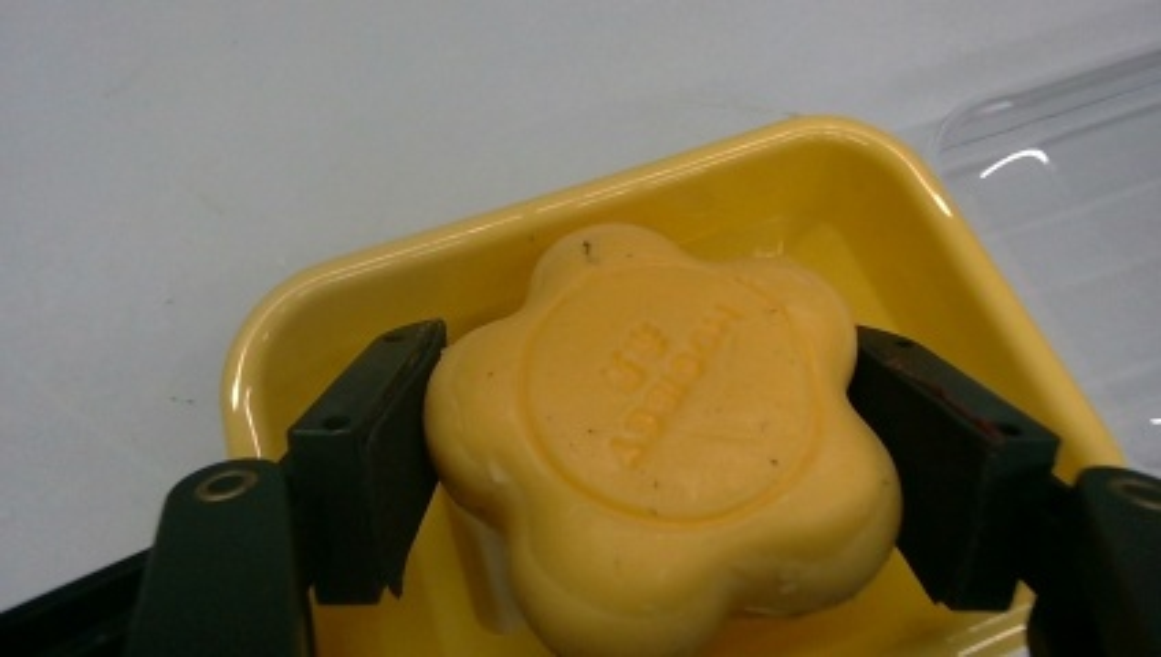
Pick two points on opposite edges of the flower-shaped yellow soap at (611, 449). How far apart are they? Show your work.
Physical size ~ 5.3 cm
Endpoints: (457, 502), (851, 368)
Apparent size = sqrt((851 - 457)**2 + (502 - 368)**2) = 416 px
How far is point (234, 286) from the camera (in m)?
0.14
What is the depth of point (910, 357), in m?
0.08
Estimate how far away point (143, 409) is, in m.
0.13
